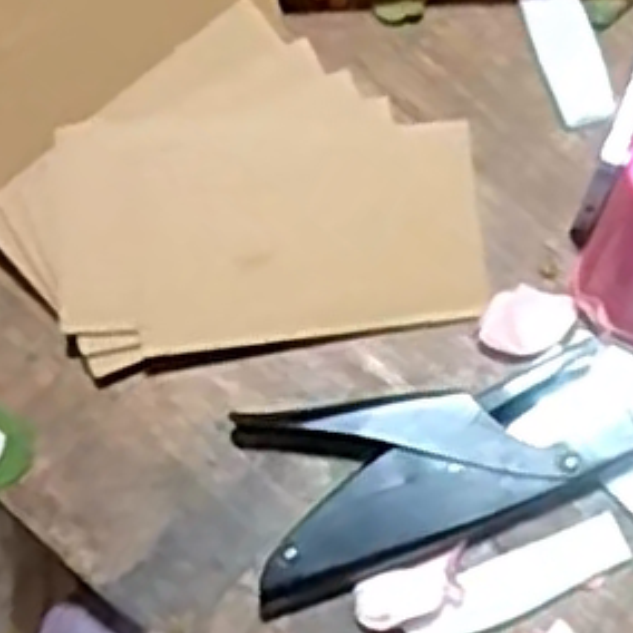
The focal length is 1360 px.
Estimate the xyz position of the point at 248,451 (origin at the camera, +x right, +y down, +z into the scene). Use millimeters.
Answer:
(-26, 53, 533)

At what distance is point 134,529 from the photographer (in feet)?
1.75

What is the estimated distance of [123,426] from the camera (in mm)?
545

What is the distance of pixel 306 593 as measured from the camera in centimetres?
50.3

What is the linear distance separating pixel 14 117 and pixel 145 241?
0.08 meters

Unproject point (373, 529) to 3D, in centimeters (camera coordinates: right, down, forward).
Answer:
(2.1, 7.8, 49.6)

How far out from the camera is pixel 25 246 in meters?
0.53

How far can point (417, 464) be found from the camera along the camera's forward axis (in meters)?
0.51

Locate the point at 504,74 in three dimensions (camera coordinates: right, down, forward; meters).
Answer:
(0.078, -0.100, 0.562)

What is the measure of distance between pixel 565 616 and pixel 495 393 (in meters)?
0.09

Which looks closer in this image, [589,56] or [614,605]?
[614,605]

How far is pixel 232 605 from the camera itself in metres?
0.52

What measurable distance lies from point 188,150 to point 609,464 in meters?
0.20

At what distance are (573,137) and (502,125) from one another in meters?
0.03

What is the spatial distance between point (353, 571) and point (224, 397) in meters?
0.09

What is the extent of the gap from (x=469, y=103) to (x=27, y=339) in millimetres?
203

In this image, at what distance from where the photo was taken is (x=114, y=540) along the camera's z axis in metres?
0.53

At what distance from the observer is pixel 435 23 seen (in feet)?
1.88

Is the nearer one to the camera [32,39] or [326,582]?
[326,582]

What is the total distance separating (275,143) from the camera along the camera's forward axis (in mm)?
542
